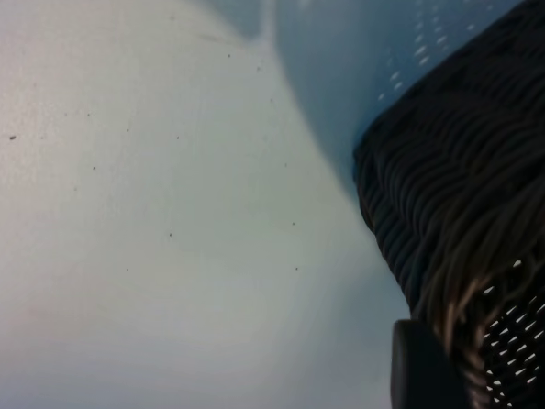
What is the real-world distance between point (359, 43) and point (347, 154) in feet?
0.14

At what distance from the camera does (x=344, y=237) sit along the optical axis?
0.688ft

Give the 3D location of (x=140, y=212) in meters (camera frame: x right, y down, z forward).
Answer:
(-0.045, 0.003, 0.166)

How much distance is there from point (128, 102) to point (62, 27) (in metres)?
0.03

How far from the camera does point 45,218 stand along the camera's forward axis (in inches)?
6.15

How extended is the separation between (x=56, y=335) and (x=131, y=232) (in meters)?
0.05

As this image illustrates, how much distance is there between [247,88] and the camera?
0.15 meters

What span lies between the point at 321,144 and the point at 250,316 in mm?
87

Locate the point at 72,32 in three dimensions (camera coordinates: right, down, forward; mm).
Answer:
(-53, -46, 128)

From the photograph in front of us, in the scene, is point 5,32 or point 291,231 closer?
point 5,32

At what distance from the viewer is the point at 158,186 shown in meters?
0.16

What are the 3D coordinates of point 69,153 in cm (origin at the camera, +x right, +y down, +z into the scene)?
(-6.2, -1.6, 14.7)

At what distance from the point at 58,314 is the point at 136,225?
0.05 metres

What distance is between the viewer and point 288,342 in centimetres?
23.6

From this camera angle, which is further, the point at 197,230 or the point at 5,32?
the point at 197,230

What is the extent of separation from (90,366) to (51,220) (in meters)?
0.07

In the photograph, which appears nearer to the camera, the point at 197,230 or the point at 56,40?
the point at 56,40

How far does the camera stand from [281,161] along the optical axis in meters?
0.17

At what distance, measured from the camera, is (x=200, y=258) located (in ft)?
0.61

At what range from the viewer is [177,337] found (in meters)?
0.21

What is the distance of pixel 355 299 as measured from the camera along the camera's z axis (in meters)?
0.24
